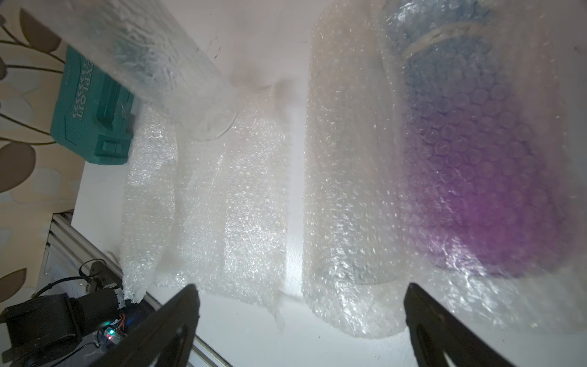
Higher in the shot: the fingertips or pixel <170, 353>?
The fingertips

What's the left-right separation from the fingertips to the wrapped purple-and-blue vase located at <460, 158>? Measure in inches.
Right 4.7 inches

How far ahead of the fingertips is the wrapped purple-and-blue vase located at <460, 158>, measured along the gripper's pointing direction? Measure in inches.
3.1 inches

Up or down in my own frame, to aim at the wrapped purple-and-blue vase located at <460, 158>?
Up

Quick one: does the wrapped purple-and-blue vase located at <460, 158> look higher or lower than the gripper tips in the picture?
Higher

